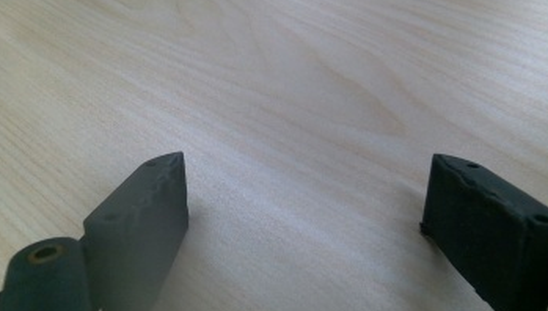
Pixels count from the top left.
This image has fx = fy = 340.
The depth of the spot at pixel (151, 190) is 0.071 m.
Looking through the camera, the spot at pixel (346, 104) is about 0.127 m away.
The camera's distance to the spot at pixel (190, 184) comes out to 0.112 m.
